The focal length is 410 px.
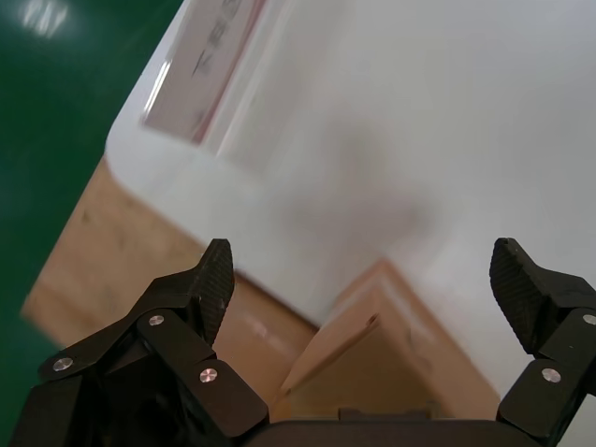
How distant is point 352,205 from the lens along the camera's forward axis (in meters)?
0.354

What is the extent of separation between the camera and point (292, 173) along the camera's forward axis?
361mm

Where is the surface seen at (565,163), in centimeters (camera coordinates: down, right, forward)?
(-5.1, 22.4, 32.2)

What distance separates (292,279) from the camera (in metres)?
0.370

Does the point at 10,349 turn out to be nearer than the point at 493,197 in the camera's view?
No

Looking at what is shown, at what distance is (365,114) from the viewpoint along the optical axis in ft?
1.135

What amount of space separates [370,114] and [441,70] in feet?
0.230

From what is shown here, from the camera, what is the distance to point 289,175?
0.362m

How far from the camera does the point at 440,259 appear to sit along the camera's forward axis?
34.7 cm

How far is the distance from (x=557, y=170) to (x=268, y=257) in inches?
10.18

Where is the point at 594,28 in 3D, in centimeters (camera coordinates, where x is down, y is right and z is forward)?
(-15.9, 24.2, 31.3)

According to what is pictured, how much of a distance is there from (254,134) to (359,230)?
0.415 feet

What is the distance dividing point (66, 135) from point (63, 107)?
0.028 metres

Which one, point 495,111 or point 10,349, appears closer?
point 495,111

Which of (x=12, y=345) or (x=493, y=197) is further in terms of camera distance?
(x=12, y=345)

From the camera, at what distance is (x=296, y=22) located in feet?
1.157

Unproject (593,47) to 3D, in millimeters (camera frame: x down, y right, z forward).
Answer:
(-145, 242, 314)

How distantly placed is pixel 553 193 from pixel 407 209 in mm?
122

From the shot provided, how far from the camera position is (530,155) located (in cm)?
32.8

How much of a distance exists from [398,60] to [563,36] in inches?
5.36

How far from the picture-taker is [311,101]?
35.2 cm
